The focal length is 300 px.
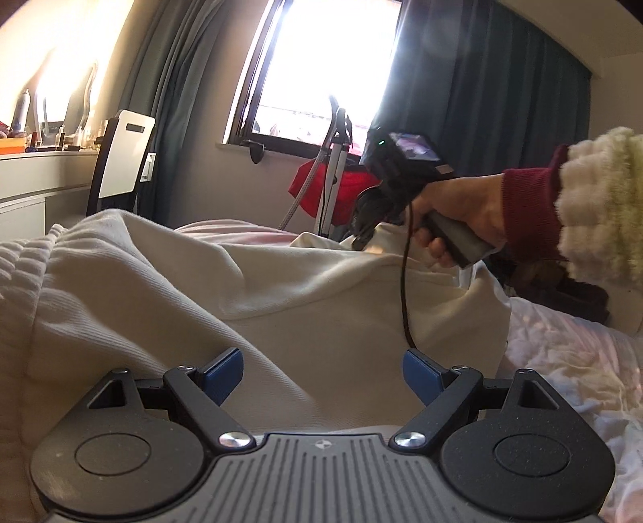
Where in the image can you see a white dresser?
[36, 177]

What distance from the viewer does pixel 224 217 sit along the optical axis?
5.499 ft

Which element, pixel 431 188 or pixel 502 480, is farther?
pixel 431 188

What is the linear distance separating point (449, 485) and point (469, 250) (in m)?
0.290

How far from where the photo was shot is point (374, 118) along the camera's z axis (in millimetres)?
1464

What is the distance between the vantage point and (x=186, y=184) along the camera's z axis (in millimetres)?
1618

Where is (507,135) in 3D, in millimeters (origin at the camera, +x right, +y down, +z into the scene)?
(1127, -901, 1461)

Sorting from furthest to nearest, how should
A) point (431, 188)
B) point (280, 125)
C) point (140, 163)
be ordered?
point (280, 125)
point (140, 163)
point (431, 188)

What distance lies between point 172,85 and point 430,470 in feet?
6.545

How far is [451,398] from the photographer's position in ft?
0.256

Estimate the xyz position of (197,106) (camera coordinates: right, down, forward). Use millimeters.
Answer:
(-778, -1047, 1474)

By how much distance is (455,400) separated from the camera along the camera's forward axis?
0.076 metres

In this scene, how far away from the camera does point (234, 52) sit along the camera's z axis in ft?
4.498

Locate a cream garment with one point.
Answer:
[281,298]

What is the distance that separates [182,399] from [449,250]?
0.989 ft

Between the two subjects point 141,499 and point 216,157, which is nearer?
point 141,499

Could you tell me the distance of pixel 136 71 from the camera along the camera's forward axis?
48.52 inches

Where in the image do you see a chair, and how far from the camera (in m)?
(121, 161), 0.956 m

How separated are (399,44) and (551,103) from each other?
3.699 ft

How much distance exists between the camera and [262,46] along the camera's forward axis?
142.3cm
